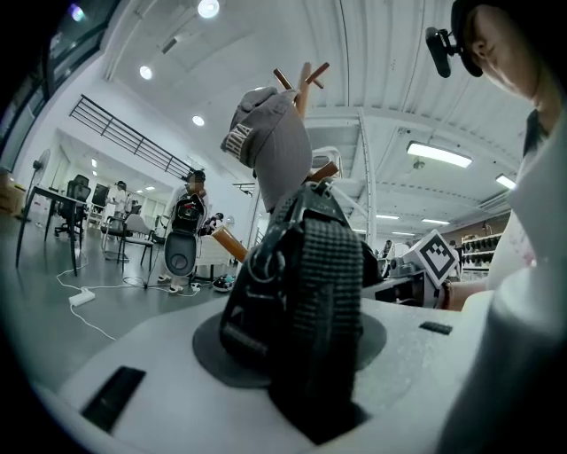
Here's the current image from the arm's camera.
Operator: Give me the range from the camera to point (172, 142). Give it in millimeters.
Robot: about 3904 millimeters
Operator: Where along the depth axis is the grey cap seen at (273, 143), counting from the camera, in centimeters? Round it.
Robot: about 15 centimeters
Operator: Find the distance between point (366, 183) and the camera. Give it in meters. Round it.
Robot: about 0.55 meters
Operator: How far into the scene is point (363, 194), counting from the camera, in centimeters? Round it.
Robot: about 67 centimeters
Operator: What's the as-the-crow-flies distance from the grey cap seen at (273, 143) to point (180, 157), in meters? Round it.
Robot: about 6.77 meters
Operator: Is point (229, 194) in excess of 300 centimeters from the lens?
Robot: yes
